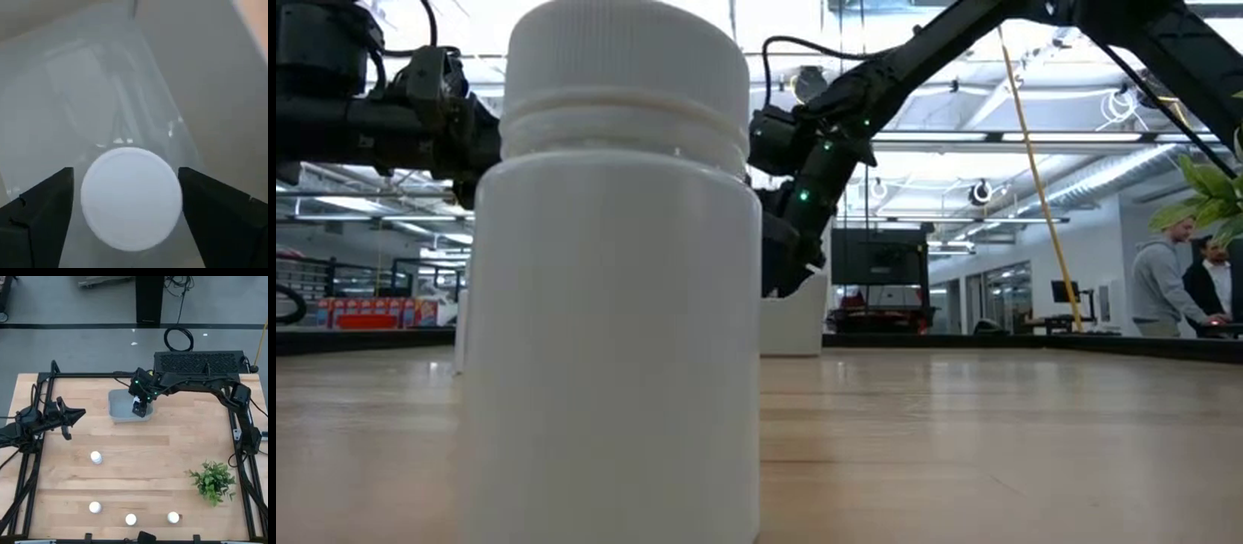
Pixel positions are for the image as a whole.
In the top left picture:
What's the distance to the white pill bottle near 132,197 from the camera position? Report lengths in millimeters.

84 mm.

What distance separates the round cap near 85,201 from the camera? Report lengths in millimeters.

84 mm.

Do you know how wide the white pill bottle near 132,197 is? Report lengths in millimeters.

35 mm.

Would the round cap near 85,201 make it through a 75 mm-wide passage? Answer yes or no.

Yes.

